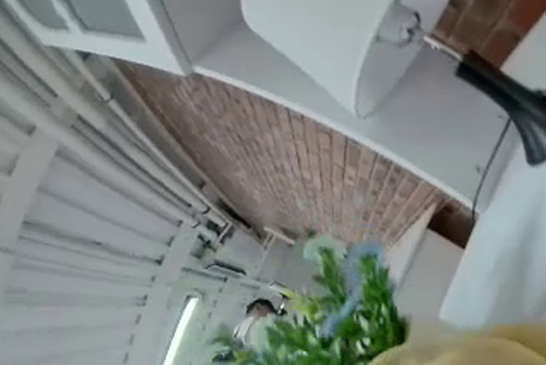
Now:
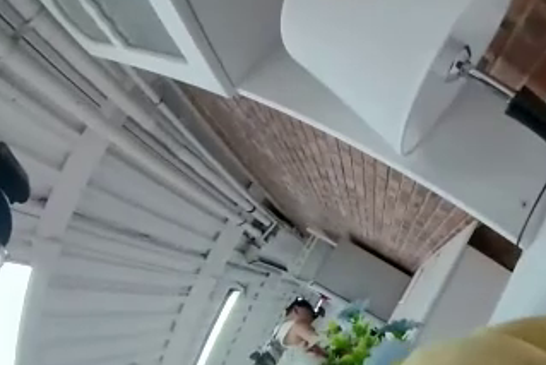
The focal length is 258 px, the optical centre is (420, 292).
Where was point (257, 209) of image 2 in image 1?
[211, 210]
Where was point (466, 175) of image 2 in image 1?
[420, 142]
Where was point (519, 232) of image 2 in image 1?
[474, 196]
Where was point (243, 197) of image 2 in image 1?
[197, 198]
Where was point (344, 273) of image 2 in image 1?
[305, 271]
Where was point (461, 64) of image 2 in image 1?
[411, 30]
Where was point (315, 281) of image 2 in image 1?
[275, 282]
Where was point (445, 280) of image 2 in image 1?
[406, 267]
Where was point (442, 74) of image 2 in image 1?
[393, 39]
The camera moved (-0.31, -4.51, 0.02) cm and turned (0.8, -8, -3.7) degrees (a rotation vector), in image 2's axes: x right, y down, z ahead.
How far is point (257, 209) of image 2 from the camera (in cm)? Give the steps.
Same point in image 1: (211, 210)
Lens distortion: too large to triangulate
Estimated depth ≈ 246.8 cm
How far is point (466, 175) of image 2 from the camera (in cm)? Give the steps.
Same point in image 1: (420, 142)
Lens distortion: too large to triangulate
Estimated depth ≈ 33.2 cm
